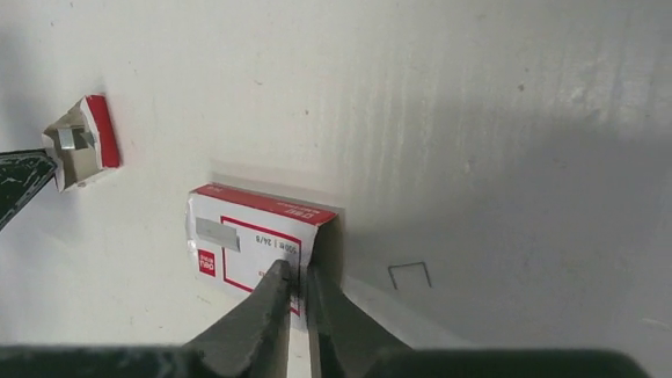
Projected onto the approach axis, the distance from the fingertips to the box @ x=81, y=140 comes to 10 centimeters.
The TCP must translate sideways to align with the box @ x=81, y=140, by 12 centimeters to the left.
